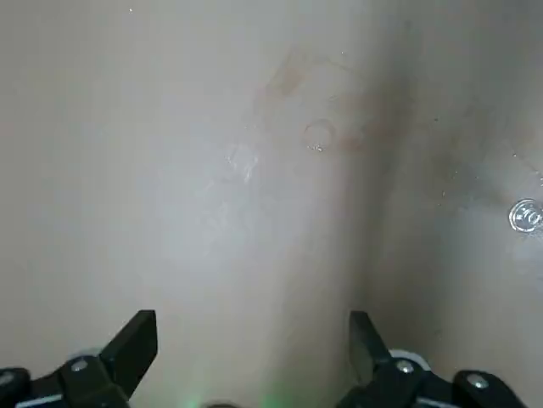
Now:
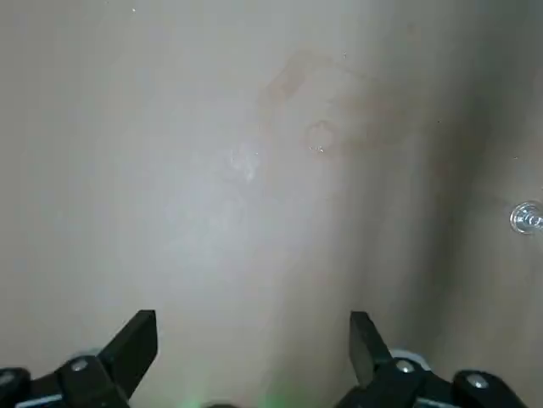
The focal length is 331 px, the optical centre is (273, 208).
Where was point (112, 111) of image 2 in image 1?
[110, 111]
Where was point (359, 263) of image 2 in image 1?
[357, 262]
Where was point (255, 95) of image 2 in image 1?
[253, 94]
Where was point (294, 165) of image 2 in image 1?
[292, 164]
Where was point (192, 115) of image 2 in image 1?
[190, 114]
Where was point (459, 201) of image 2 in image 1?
[457, 199]
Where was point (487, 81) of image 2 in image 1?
[485, 79]
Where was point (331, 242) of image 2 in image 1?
[329, 241]
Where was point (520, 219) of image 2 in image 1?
[519, 217]
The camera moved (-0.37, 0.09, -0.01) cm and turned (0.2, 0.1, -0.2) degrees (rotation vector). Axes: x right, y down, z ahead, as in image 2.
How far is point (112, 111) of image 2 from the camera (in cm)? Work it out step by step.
In image 1: (110, 111)
Lens distortion: small
Corrected for the turn = (110, 111) rotated by (-0.2, -0.1, 0.2) degrees = (110, 112)
Parallax in x = 110 − 112 = -2 px, too small to triangulate
Depth ≈ 58.3 cm
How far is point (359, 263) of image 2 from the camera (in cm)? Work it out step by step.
In image 1: (357, 262)
Lens distortion: small
Corrected for the turn = (357, 262) rotated by (-0.2, -0.1, 0.2) degrees = (356, 263)
Parallax in x = 356 − 359 = -3 px, too small to triangulate
Depth ≈ 61.5 cm
